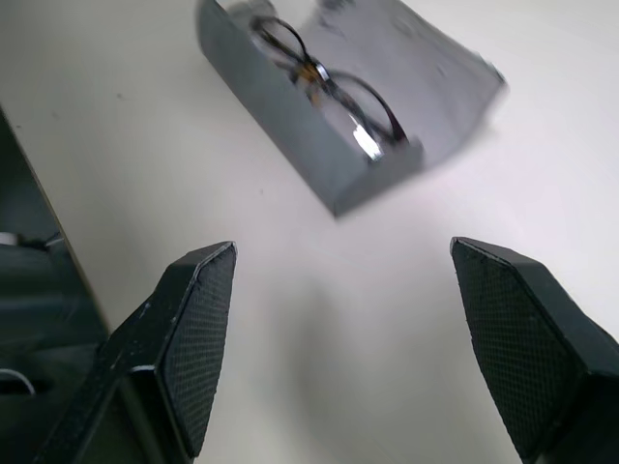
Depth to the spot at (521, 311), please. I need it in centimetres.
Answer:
7.0 centimetres
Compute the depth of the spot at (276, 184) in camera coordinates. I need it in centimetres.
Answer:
20.4 centimetres
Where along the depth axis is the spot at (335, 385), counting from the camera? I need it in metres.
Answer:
0.148 metres
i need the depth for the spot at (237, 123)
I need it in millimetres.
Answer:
226 millimetres
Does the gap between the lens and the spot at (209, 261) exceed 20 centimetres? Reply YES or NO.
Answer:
NO
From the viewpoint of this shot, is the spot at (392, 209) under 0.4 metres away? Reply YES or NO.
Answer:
YES
